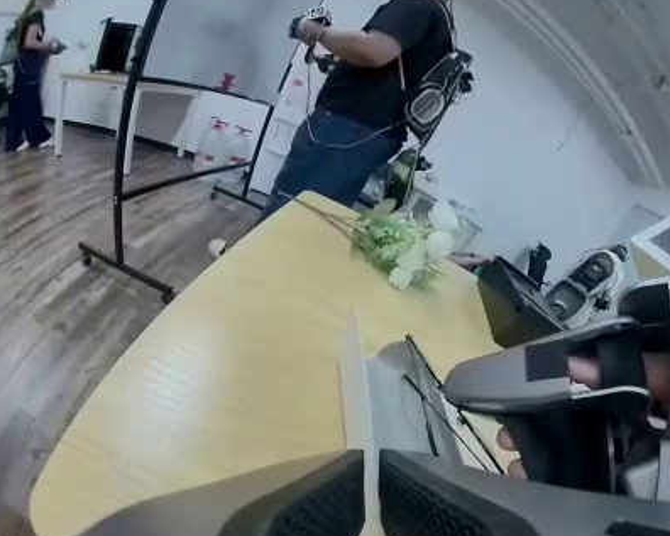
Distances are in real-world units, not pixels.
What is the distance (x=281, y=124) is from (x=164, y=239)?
5.426 feet

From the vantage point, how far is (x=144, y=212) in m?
1.679

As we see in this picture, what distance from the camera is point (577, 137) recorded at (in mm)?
2380

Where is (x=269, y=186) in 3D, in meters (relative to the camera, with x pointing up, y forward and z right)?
(0.862, 2.754, -0.687)

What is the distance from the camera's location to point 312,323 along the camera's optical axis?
241 millimetres

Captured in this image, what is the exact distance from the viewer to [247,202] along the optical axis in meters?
2.263

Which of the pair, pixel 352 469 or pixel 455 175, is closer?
pixel 352 469

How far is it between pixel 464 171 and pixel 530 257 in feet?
5.045

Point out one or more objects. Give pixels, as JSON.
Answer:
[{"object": "person", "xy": [378, 60]}]

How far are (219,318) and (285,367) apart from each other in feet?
0.229

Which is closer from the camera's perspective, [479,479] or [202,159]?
[479,479]

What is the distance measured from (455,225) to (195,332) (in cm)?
32.4

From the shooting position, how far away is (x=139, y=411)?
0.400ft

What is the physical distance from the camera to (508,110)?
2.467 meters

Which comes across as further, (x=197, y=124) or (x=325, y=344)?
(x=197, y=124)

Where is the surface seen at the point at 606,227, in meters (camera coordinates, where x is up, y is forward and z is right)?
(0.848, 2.648, 3.915)

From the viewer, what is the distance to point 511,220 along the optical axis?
2.925 meters

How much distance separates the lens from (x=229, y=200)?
231.2 cm
